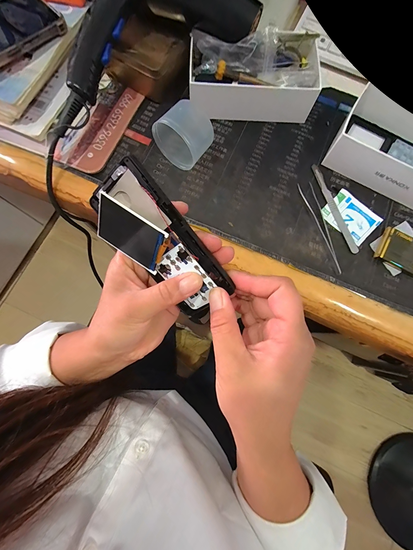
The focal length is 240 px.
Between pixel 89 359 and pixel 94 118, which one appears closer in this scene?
pixel 89 359

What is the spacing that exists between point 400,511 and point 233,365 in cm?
127.4

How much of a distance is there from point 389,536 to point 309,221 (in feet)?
4.13

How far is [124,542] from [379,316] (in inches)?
12.94

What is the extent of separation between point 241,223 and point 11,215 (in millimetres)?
948

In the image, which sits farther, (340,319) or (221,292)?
(340,319)

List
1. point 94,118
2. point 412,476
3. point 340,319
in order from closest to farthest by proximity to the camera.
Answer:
point 340,319
point 94,118
point 412,476

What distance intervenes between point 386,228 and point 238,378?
290 millimetres

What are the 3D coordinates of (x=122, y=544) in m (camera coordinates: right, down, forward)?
(-0.058, 0.187, 0.168)

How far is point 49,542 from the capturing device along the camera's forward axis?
0.492ft

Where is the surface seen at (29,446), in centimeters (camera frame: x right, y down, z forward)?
(-11.7, 11.3, 16.0)

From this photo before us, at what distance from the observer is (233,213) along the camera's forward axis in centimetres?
32.0

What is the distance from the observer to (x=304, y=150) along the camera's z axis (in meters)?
0.34

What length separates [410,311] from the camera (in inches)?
11.78

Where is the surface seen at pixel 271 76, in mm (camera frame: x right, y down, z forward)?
(86, -263, 323)

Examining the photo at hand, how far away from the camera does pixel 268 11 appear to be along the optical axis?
368 mm

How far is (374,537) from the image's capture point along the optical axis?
2.845 ft

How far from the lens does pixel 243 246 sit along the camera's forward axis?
1.021ft

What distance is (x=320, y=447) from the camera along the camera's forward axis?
95.2 cm

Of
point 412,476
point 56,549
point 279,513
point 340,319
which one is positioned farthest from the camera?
point 412,476

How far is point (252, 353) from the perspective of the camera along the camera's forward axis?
17.4 centimetres

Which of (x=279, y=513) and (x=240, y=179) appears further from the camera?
(x=240, y=179)

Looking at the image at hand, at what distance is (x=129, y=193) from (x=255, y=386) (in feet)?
0.53
